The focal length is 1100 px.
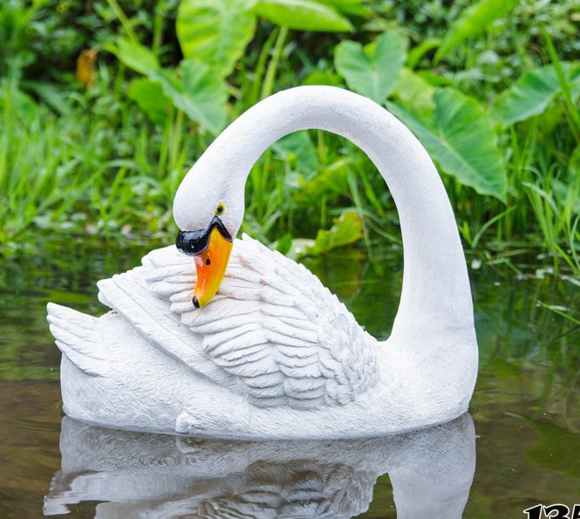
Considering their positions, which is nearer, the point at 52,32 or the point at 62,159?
the point at 62,159

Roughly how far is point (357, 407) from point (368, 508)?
54cm

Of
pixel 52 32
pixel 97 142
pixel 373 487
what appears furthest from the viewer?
pixel 52 32

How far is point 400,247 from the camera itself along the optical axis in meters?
6.51

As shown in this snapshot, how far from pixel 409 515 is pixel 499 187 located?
2.89 meters

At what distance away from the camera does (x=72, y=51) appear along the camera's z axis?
994cm

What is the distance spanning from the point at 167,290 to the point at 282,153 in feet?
10.3

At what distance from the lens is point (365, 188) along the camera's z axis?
6768 millimetres

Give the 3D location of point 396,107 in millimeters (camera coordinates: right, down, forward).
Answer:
(578, -825, 5979)

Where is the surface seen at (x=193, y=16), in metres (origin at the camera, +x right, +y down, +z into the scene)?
(-0.67, -1.67, 7.56)

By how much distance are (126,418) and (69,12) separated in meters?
7.14

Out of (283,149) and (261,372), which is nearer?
(261,372)

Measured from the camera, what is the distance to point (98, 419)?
3866 millimetres

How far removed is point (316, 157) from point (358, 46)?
73 cm

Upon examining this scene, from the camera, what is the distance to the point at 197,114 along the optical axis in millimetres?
6773

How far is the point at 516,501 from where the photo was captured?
131 inches

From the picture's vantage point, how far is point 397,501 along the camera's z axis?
3.34m

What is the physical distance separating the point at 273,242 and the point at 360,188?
2.93 feet

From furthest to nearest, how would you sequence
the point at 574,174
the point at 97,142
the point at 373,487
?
1. the point at 97,142
2. the point at 574,174
3. the point at 373,487

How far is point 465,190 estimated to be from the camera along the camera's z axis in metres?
6.52

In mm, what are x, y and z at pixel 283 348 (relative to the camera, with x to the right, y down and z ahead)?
(-23, 296, 3640)

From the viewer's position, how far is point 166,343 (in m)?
3.73

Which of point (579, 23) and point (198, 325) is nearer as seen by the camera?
point (198, 325)
